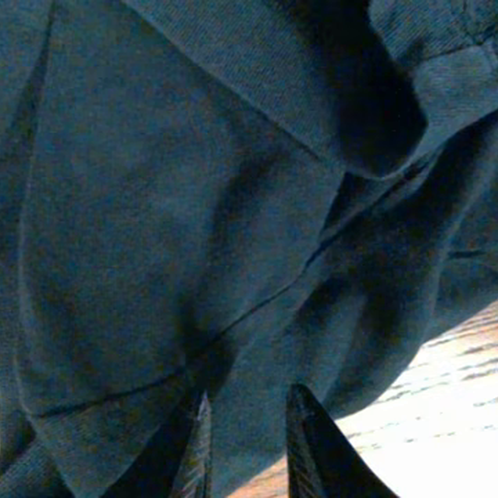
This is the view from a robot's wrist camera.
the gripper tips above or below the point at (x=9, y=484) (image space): Above.
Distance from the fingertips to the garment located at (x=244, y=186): 0.057 meters.
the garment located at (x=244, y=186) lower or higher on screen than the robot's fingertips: Higher.
